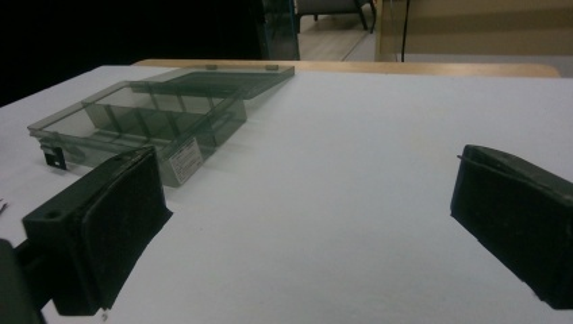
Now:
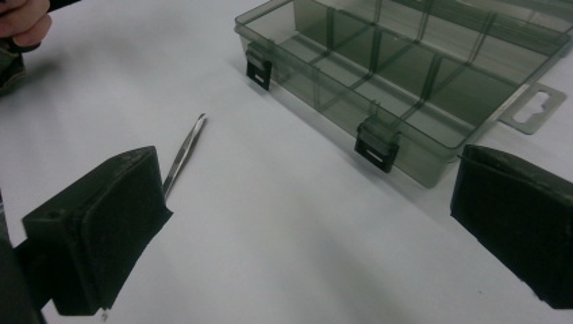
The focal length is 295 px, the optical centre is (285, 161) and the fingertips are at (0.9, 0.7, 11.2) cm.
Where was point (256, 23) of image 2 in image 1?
[52, 127]
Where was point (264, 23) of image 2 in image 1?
[61, 126]
